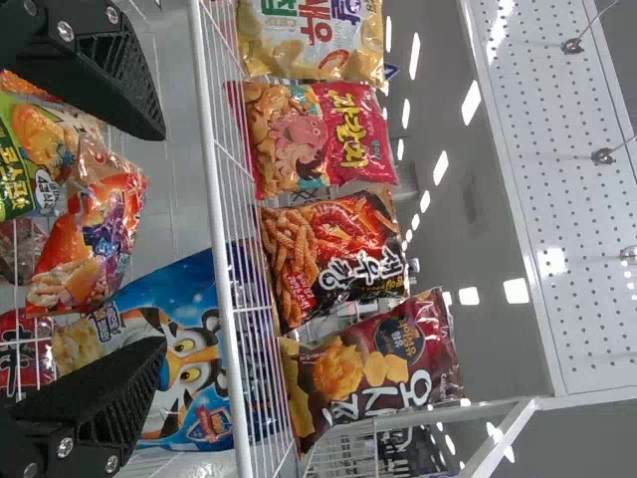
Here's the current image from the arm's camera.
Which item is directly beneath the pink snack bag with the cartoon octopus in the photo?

A dark snack bag with a shrimp picture

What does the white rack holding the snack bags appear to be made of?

Coated metal wire

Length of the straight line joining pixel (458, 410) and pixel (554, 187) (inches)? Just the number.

13.7

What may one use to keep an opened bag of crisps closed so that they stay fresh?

A bag clip

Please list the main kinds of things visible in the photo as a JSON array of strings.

["snack bags", "white wire rack", "perforated white panel", "black gripper fingers"]

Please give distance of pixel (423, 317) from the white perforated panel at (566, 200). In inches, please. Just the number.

10.8

